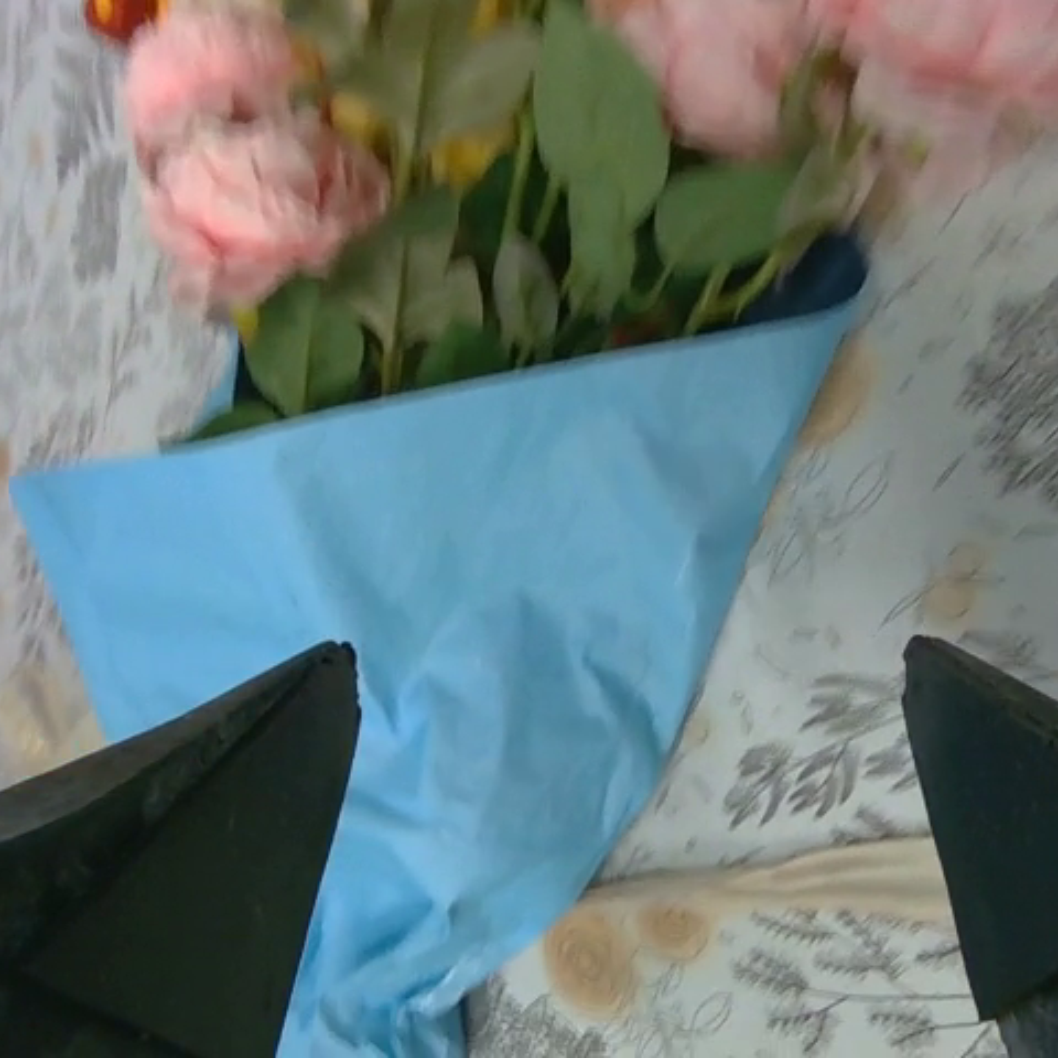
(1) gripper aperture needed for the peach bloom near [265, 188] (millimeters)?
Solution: To grasp the peach bloom near [265, 188], the gripper must open about 42 millimeters.
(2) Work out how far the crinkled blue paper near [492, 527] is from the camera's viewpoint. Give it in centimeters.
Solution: The crinkled blue paper near [492, 527] is at a depth of 26.0 centimeters.
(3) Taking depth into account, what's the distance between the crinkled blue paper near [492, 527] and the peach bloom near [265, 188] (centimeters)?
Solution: The vector from the crinkled blue paper near [492, 527] to the peach bloom near [265, 188] has a length of 10.9 centimeters.
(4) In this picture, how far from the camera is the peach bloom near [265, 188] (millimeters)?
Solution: Seen from the camera, the peach bloom near [265, 188] lies at a depth of 253 millimeters.
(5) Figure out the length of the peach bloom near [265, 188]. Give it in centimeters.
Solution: The maximum extent of the peach bloom near [265, 188] is roughly 6.4 centimeters.
